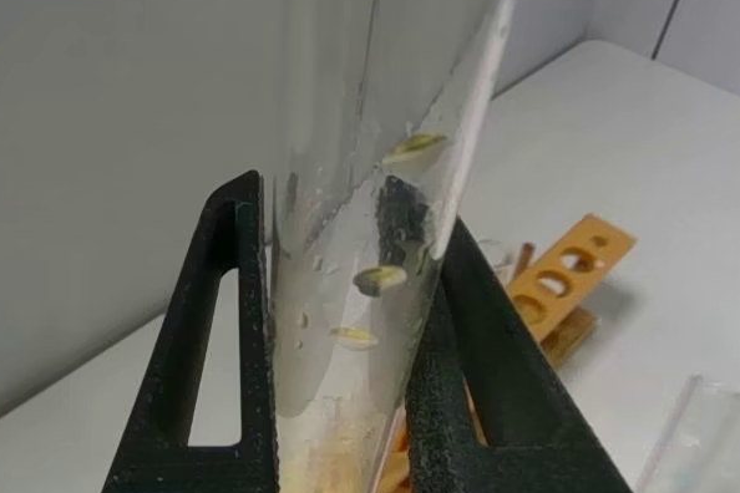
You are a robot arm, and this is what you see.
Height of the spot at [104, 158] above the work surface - 14.5cm
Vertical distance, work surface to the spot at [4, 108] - 20.1cm
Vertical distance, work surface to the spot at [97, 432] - 0.0cm
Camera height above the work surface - 42.7cm
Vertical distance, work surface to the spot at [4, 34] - 23.8cm
